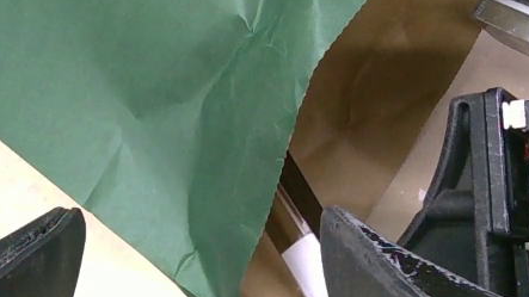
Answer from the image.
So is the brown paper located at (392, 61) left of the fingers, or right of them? Hmm, right.
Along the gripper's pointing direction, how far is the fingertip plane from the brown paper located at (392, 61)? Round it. About 16 centimeters, forward only.
